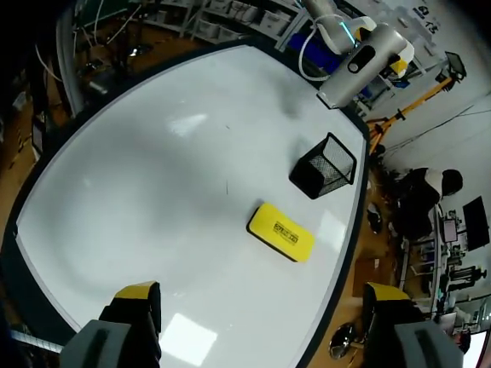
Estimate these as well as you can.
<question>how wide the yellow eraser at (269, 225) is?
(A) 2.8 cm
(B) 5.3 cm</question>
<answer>B</answer>
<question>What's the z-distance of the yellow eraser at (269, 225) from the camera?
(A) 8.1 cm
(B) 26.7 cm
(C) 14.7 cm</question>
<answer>B</answer>
